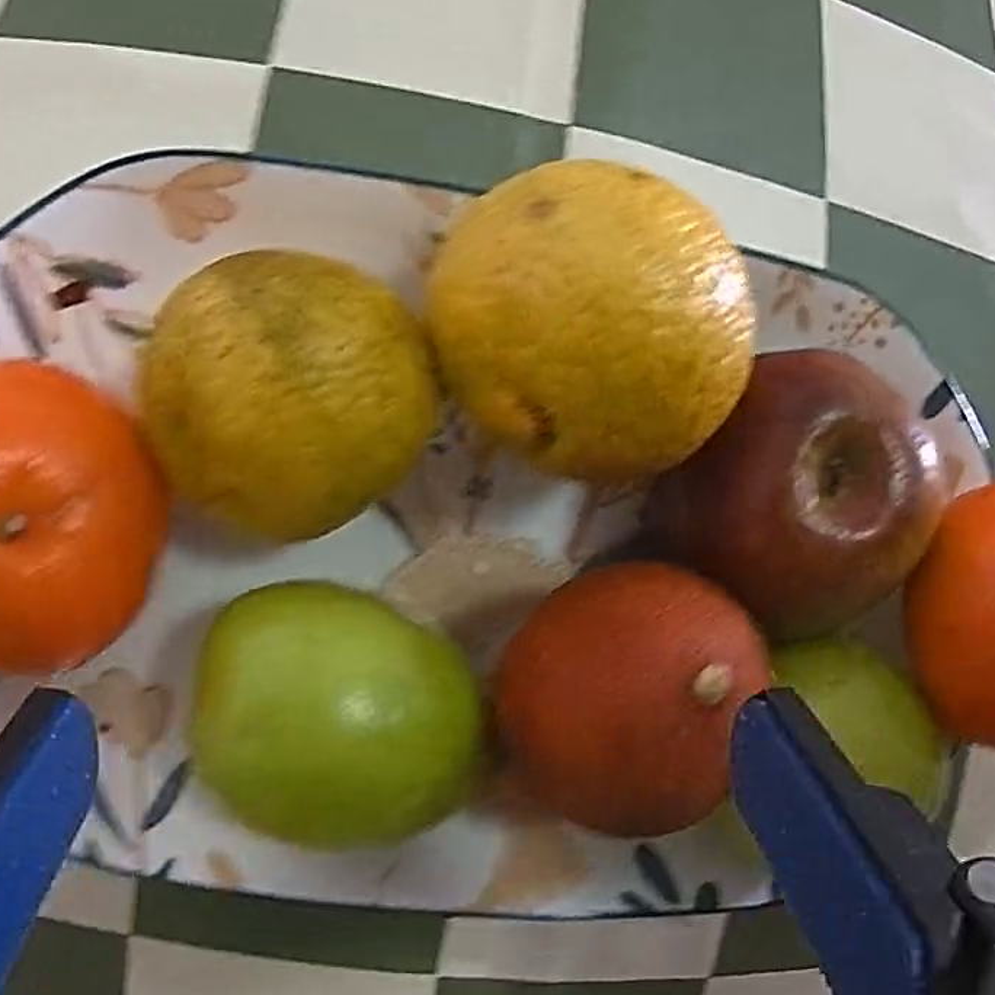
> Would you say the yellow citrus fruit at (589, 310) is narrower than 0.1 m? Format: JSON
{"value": true}
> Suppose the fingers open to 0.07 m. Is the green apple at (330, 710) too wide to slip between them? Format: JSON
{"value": false}
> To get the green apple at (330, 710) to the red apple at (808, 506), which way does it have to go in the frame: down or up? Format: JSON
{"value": "up"}
